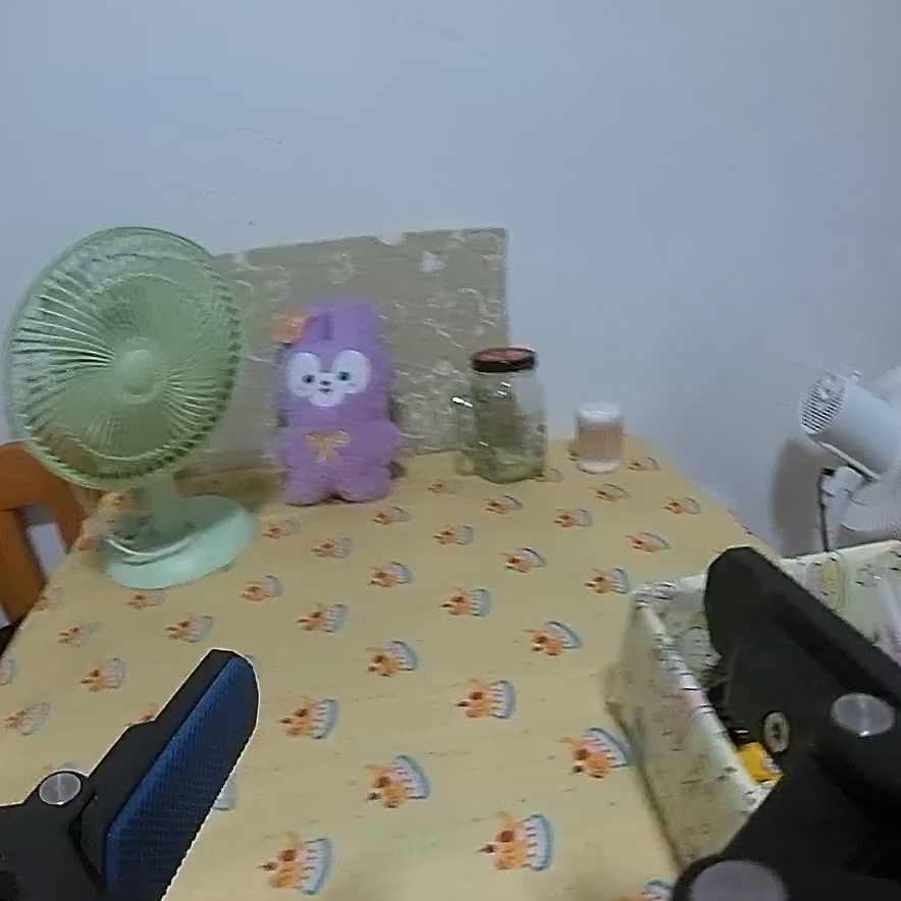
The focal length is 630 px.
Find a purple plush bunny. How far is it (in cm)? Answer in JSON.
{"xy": [338, 438], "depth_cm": 64.5}
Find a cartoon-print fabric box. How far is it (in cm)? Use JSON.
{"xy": [700, 788], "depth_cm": 23.4}
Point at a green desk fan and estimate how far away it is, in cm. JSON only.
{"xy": [123, 336], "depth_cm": 40.4}
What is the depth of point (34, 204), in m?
0.539
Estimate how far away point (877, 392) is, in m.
0.817
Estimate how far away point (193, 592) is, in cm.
50.8
